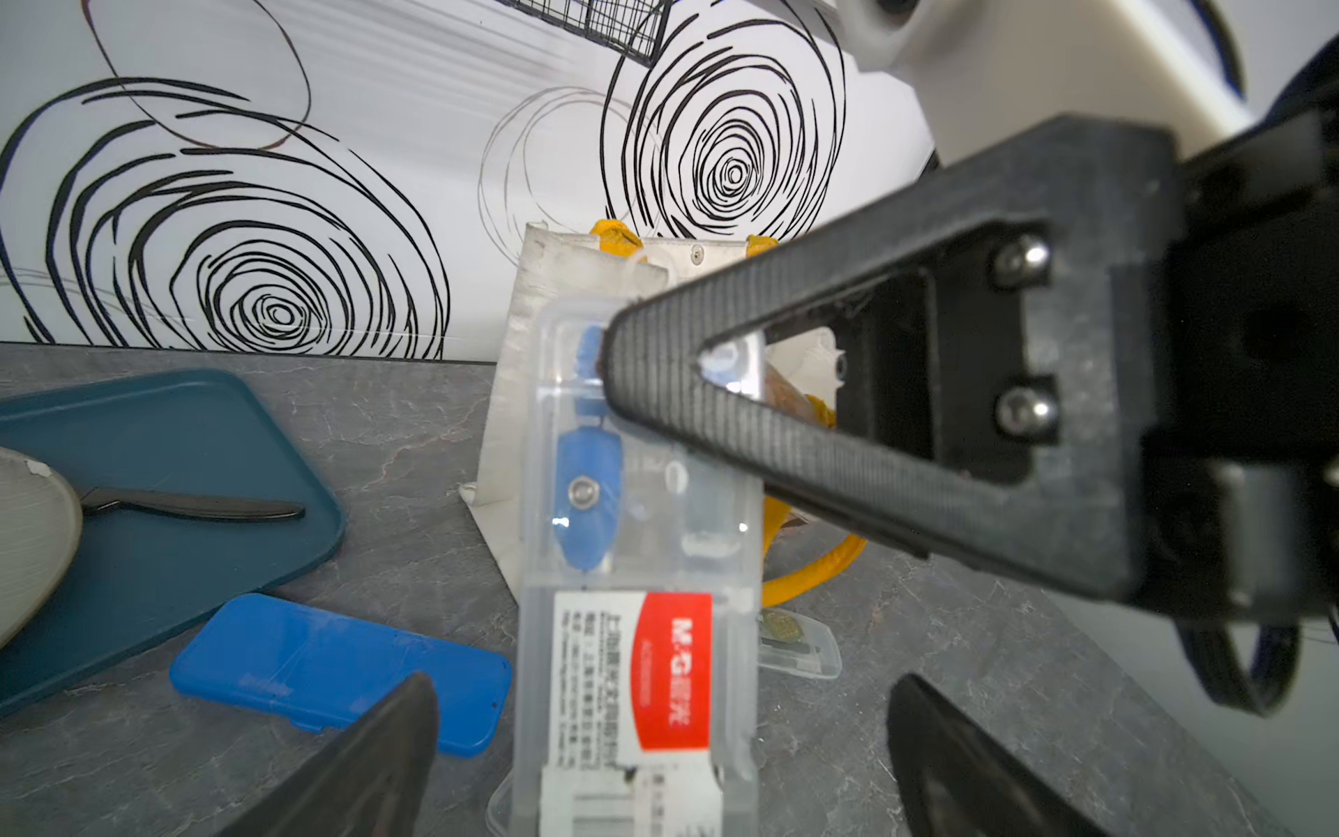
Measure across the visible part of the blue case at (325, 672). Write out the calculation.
True span ~ 16.0 cm
Opposite edges: (194, 639), (500, 716)
Apparent span = sqrt((500 - 194)**2 + (716 - 639)**2) = 316 px
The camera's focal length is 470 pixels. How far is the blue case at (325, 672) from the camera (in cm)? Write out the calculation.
Distance from the camera = focal length * true span / apparent span = 470 * 16.0 / 316 = 23.8 cm
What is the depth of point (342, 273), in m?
0.462
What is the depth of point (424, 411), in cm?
43.9
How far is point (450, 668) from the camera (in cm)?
26.7
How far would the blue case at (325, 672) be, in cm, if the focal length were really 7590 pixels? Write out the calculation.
Distance from the camera = focal length * true span / apparent span = 7590 * 16.0 / 316 = 384.3 cm
